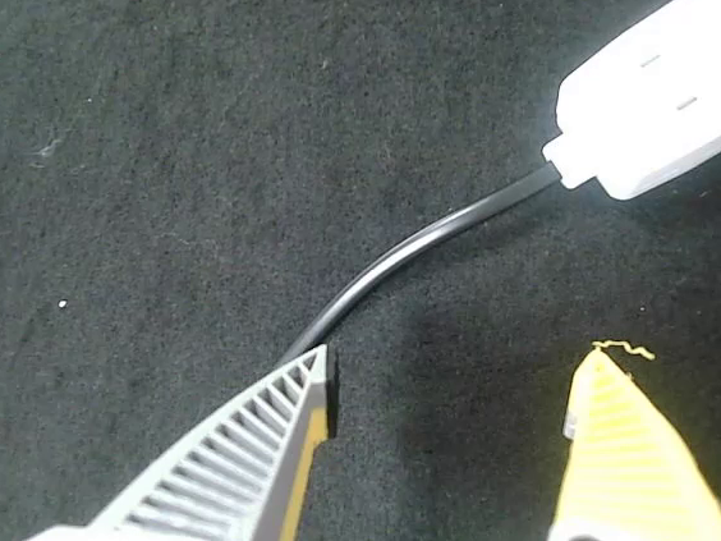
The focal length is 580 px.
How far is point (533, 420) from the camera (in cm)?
13.3
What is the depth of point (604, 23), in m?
0.14
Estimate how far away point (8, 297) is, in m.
0.18
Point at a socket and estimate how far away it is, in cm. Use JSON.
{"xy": [682, 88], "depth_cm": 11.6}
